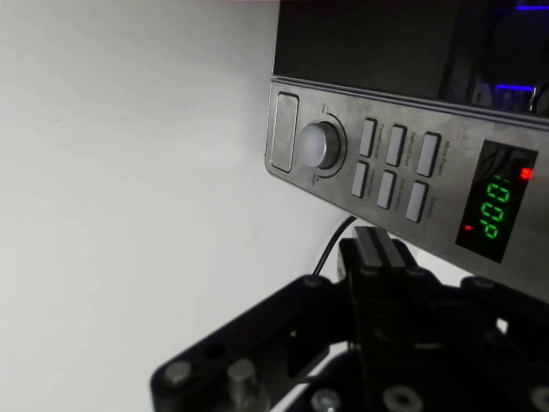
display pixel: x=497, y=200
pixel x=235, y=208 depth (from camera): 0.356 m.
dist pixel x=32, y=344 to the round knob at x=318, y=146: 0.249 m.
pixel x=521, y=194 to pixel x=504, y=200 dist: 0.008 m.
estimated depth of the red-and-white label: Can't see any red-and-white label.
